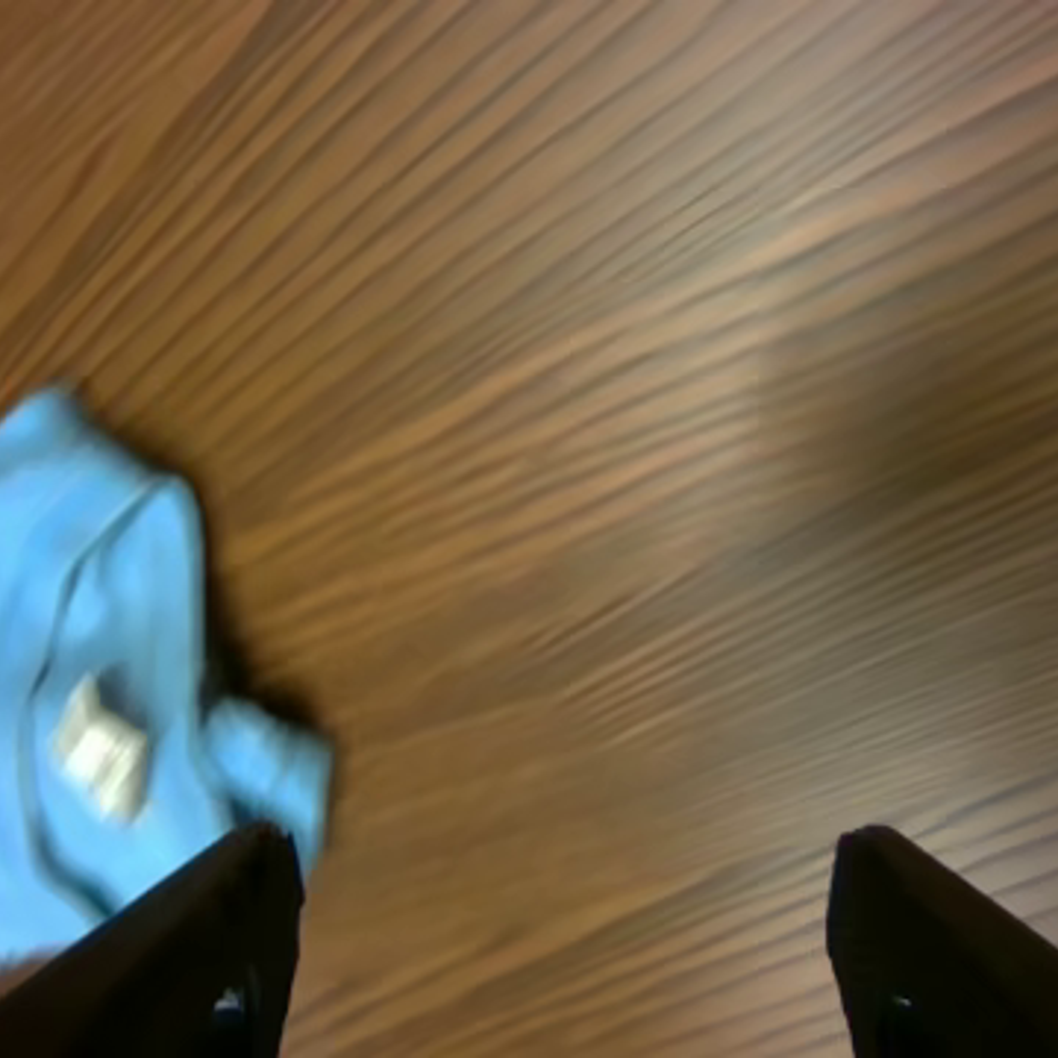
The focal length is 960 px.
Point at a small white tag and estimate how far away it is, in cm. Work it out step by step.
Pixel: (95, 736)
Edge pixels: (66, 711), (143, 796)
Size in the image = √((143 - 66)² + (796 - 711)²) = 115 px
True size ≈ 3.5 cm
Distance = focal length × true size / size in the image = 960 × 3.5 / 115 = 29.2 cm
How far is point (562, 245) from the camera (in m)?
0.25
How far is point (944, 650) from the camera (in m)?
0.25
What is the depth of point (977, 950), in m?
0.07
